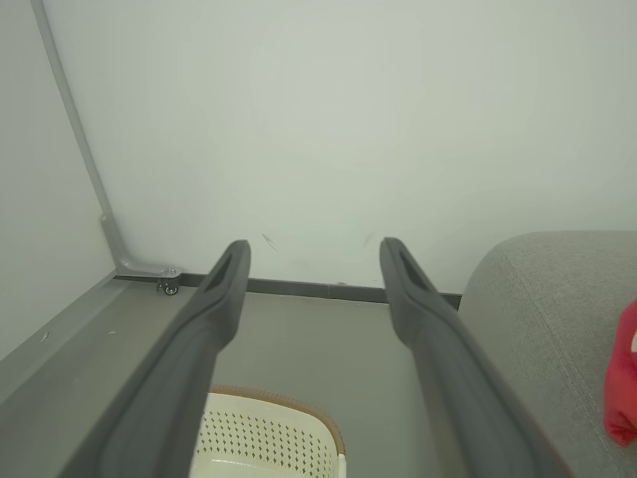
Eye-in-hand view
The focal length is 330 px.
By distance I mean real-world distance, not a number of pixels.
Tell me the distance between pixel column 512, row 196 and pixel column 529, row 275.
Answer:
Around 37.5 cm.
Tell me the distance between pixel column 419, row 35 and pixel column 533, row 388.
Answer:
Around 62.0 cm.
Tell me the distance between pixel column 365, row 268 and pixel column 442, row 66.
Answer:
Around 49.0 cm.
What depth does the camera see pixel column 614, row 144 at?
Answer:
Around 66.3 cm.
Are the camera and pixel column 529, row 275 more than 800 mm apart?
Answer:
No.
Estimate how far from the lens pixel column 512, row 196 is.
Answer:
Around 74.6 cm.
